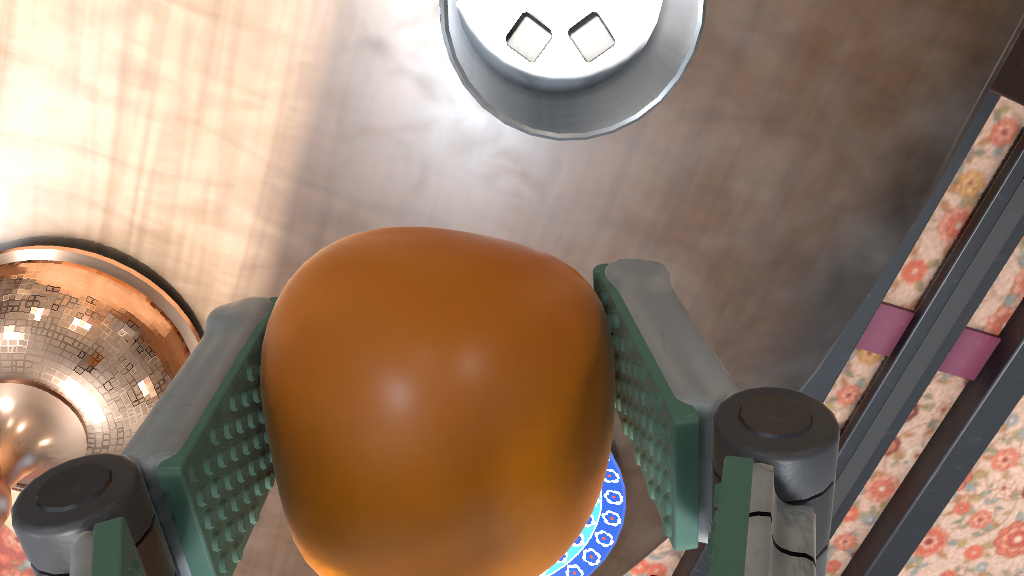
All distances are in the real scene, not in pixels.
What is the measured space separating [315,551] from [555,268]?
0.06m

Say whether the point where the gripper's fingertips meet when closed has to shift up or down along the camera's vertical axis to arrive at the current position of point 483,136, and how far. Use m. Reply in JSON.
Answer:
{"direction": "up", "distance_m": 0.087}

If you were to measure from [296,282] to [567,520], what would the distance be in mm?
57

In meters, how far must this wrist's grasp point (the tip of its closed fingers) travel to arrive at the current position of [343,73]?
0.28

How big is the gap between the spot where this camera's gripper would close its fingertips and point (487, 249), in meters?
0.03

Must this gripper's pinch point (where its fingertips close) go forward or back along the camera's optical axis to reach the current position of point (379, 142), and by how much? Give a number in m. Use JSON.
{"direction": "forward", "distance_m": 0.263}

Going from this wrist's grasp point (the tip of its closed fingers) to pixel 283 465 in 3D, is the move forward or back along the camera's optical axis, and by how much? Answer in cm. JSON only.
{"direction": "back", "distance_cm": 2.5}

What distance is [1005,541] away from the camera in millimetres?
1136

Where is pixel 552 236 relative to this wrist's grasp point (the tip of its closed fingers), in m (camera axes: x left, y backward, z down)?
(-0.033, -0.290, -0.040)

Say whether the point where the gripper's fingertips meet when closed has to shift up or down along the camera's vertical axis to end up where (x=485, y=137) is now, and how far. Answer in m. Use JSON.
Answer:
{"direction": "up", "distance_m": 0.086}

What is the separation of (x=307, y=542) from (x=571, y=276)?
0.192ft

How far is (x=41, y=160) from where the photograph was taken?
0.42 metres

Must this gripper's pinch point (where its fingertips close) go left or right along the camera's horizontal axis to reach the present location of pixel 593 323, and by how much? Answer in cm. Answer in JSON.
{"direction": "right", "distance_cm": 2.5}

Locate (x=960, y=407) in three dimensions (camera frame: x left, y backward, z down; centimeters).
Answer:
(-52.4, -101.9, 14.0)

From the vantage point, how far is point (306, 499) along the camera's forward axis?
0.13 meters

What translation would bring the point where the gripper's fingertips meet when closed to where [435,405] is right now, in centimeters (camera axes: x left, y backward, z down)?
(-0.1, 3.7, 0.3)

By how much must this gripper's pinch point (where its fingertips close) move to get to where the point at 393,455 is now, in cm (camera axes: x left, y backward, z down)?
(0.4, 3.7, 1.0)

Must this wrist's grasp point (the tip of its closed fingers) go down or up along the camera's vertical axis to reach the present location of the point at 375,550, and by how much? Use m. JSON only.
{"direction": "down", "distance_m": 0.024}

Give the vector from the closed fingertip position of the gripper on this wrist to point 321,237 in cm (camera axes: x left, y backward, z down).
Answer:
(8.4, -28.4, -3.9)

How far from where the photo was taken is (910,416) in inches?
40.86
